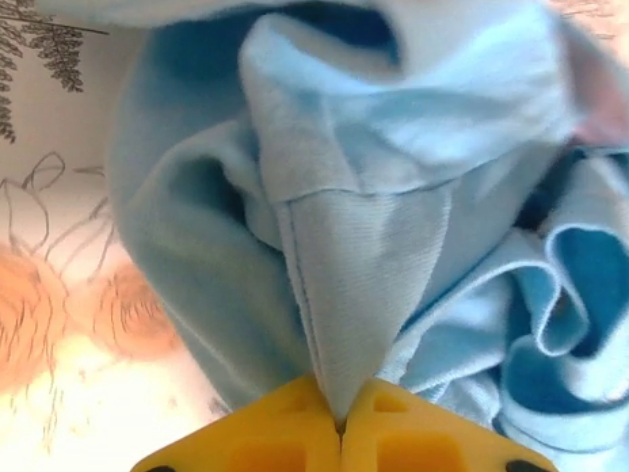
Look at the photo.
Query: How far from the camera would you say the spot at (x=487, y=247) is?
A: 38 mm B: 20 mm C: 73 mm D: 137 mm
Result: D
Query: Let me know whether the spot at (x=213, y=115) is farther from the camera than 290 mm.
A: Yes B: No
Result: B
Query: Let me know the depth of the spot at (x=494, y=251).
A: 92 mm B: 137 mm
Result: B
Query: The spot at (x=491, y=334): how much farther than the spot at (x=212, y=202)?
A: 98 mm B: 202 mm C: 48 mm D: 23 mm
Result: D
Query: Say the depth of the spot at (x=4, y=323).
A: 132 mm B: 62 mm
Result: A
